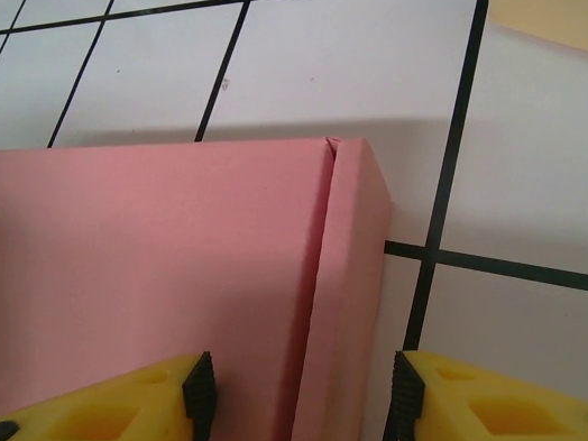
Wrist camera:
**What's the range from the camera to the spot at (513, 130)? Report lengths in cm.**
12.5 centimetres.

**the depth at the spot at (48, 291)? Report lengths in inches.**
5.2 inches.

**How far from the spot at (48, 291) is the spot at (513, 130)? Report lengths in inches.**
5.7 inches.

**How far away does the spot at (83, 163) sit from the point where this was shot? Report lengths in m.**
0.144 metres.

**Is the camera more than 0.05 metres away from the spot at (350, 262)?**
Yes.

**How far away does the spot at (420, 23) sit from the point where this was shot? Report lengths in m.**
0.150 metres.

